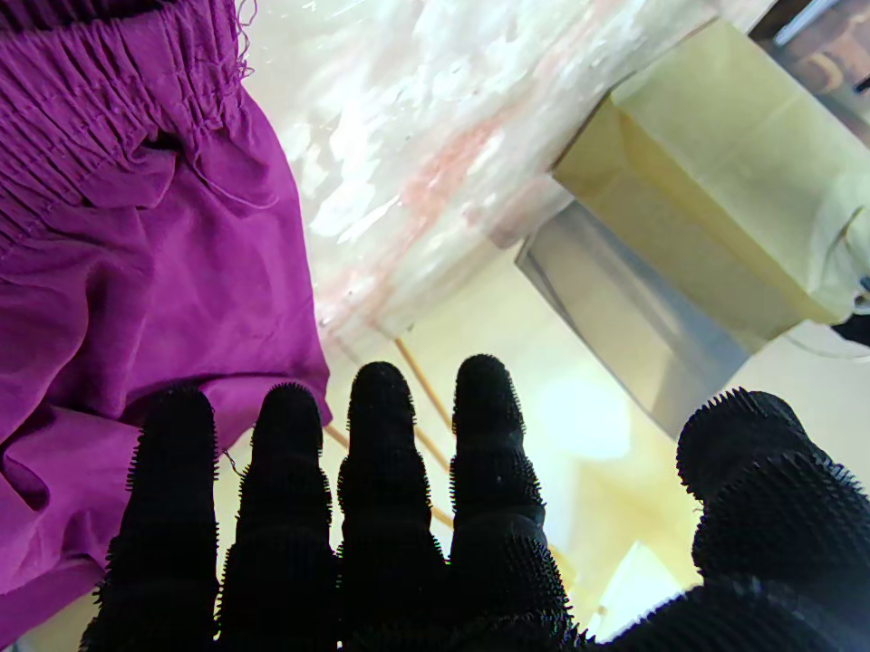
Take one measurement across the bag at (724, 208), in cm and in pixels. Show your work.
Physical size ≈ 21.9 cm
Edges: (663, 276), (820, 105)
Size in the image = √((820 − 663)² + (276 − 105)²) = 232 px
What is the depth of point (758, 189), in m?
0.425
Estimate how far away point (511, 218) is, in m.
0.570
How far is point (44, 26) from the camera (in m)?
0.083
